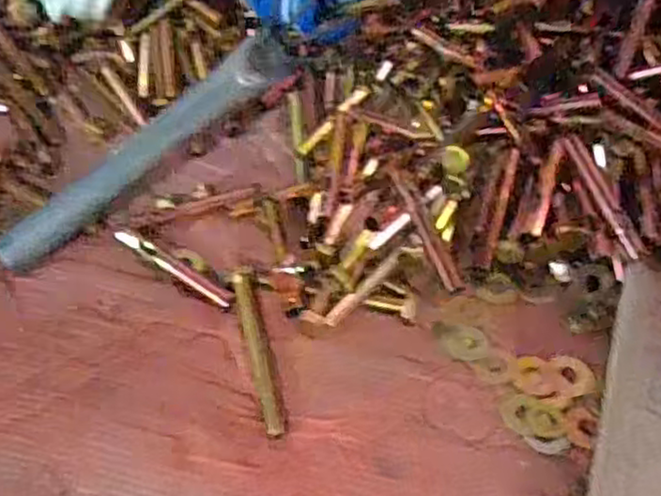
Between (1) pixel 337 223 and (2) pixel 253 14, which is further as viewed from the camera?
(2) pixel 253 14

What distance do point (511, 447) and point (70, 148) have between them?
34.4 cm

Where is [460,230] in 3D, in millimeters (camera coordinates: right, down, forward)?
(78, -10, 418)

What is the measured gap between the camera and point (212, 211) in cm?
44.2

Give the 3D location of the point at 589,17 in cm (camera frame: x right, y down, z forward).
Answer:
(16.3, -14.5, 44.1)

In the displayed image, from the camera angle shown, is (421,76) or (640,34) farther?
(421,76)

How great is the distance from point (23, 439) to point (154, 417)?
0.063 meters

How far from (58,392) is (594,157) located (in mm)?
324

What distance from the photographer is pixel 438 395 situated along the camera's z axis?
35.1 cm

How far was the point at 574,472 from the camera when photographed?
324mm

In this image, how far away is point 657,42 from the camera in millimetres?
443

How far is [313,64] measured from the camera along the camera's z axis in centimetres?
52.7

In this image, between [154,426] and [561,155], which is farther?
[561,155]

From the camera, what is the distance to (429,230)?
1.316ft

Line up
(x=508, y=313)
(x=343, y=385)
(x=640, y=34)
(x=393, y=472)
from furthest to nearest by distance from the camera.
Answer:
1. (x=640, y=34)
2. (x=508, y=313)
3. (x=343, y=385)
4. (x=393, y=472)

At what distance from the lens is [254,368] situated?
35.8 centimetres

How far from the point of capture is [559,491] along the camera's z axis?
0.316 m

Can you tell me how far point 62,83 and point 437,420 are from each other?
380mm

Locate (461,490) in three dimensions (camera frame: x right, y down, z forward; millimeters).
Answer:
(59, 109, 313)

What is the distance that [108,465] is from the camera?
32.5cm

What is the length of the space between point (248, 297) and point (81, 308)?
3.56 inches

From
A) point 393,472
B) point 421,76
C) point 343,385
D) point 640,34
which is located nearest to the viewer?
point 393,472

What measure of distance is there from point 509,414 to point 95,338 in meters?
0.216
